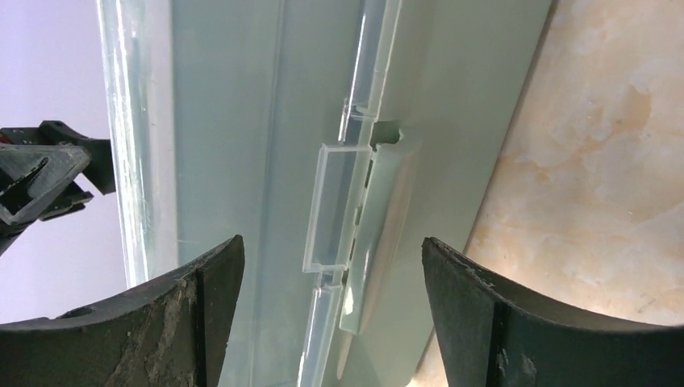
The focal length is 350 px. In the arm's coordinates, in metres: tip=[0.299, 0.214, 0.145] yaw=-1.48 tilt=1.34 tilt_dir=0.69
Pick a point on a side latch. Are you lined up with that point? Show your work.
Side latch: pixel (335, 205)
Going straight down, the gripper lands at: (541, 237)
Offset right in the picture ≈ -0.020 m
Offset up in the picture ≈ 0.017 m
Picture right, in the arm's axes = (cos(yaw), sin(yaw)) = (cos(-1.48), sin(-1.48)) = (0.091, -0.996)
Picture up, in the arm's axes = (-sin(yaw), cos(yaw)) = (0.996, 0.091)
Move = offset right × picture right + offset up × picture up = -0.020 × (0.091, -0.996) + 0.017 × (0.996, 0.091) = (0.015, 0.021) m
New position = tip + move = (0.299, 0.214) + (0.015, 0.021) = (0.314, 0.235) m
Distance to move = √(0.015² + 0.021²) = 0.026 m
Lined up (within 0.02 m)? 0.026 ≥ 0.02, so no
